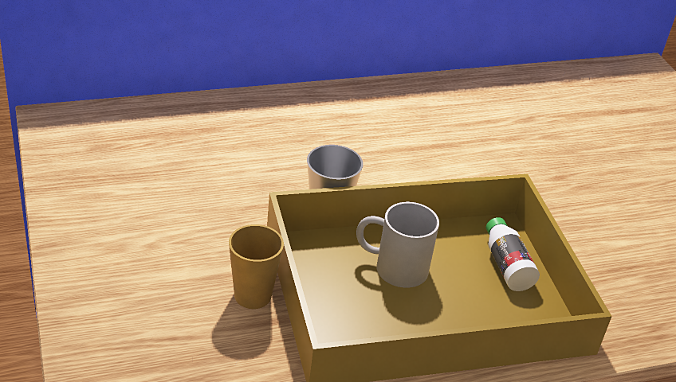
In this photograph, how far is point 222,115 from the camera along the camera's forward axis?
5.589 feet

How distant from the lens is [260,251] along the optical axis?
136.9 cm

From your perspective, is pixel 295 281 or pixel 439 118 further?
pixel 439 118

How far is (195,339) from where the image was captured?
131.2 cm

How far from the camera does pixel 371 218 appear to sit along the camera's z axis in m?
1.404

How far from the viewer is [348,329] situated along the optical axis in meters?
1.348

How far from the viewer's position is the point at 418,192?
149.8cm

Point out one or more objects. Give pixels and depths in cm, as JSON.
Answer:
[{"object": "bottle", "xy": [511, 255], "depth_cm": 142.9}]

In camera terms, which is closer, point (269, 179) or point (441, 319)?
point (441, 319)

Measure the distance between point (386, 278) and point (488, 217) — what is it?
229mm

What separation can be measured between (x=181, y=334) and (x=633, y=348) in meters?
0.612

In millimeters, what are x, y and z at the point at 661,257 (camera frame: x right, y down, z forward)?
(491, 101, 1532)

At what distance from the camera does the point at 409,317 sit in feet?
4.519

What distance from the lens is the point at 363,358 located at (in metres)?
1.254

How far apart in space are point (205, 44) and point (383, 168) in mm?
370

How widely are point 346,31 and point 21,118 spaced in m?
0.568

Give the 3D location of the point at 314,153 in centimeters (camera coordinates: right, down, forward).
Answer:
(-3.5, -5.6, 151.0)
